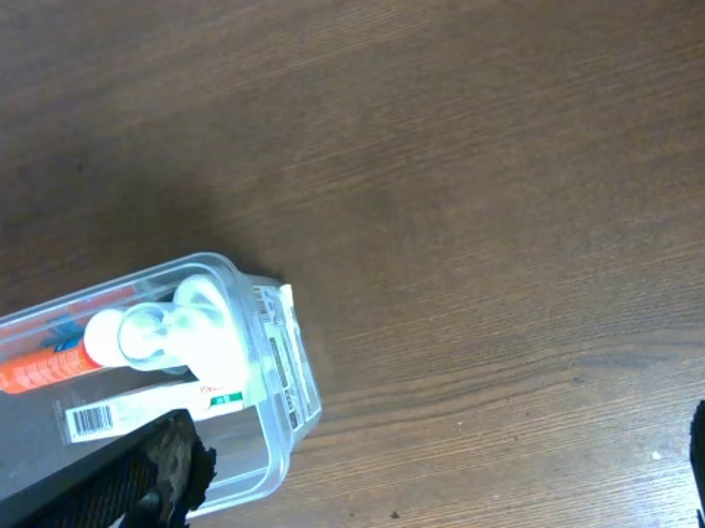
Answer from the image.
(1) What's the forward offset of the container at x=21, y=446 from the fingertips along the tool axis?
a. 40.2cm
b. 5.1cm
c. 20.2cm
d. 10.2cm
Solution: c
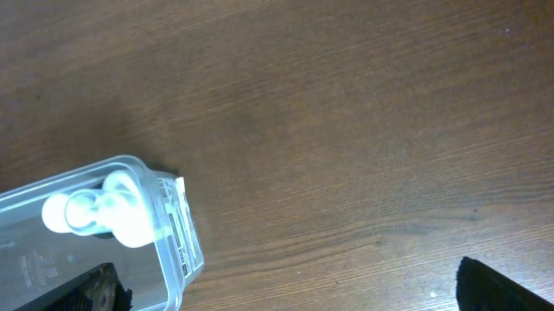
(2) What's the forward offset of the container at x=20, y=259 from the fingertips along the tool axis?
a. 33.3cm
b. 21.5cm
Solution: b
